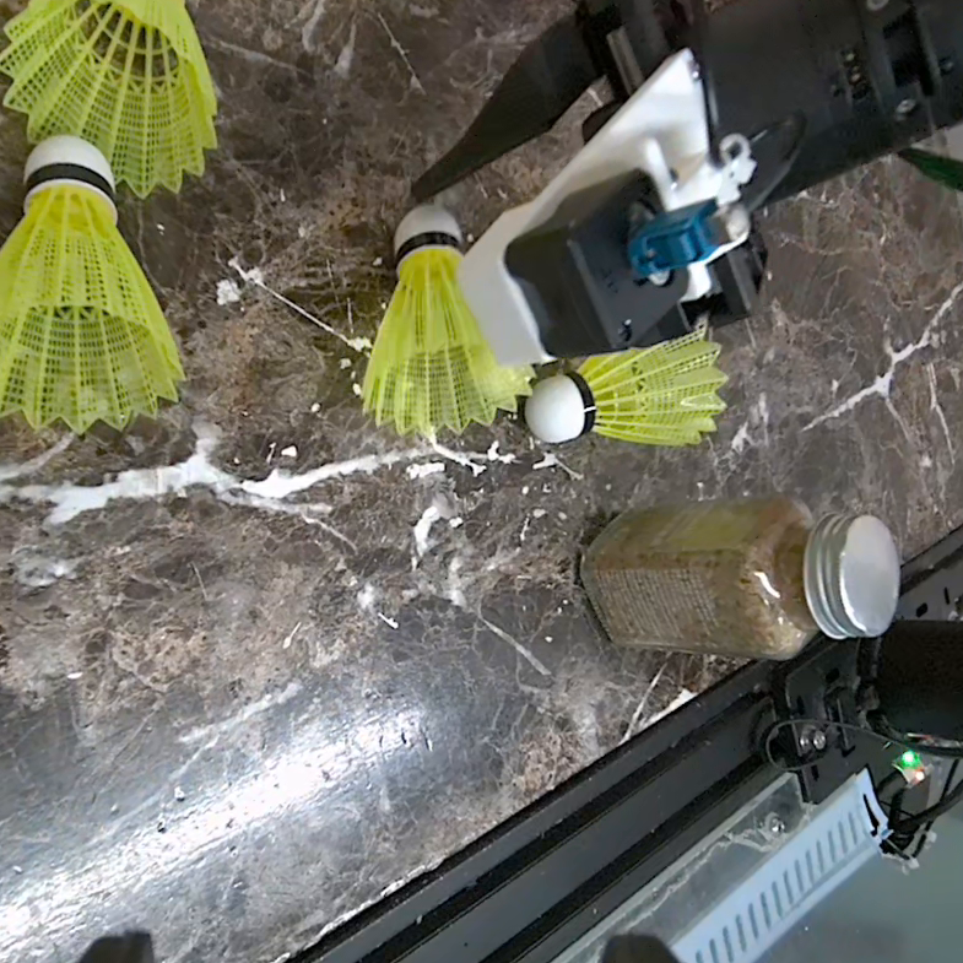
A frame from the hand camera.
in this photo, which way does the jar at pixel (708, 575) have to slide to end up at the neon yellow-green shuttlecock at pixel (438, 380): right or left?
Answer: left
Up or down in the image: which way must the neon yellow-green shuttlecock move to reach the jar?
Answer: down
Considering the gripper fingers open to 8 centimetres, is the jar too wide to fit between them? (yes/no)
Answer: no
